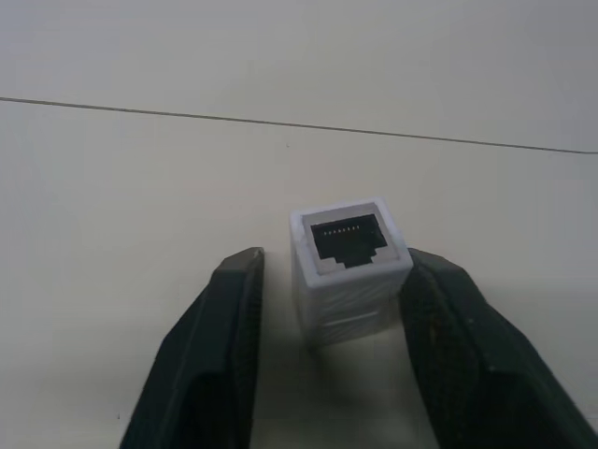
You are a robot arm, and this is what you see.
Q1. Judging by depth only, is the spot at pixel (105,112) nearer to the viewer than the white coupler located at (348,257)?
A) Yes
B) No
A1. B

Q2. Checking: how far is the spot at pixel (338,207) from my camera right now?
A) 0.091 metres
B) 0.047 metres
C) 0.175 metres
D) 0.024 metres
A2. A

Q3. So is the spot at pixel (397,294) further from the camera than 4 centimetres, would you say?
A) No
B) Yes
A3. B

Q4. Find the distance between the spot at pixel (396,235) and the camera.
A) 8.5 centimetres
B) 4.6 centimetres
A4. A

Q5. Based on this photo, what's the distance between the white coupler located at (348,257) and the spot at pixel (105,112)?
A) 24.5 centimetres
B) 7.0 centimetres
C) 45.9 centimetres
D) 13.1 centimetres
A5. D

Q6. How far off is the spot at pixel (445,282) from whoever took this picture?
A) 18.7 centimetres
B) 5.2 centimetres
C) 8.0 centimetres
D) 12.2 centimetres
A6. C

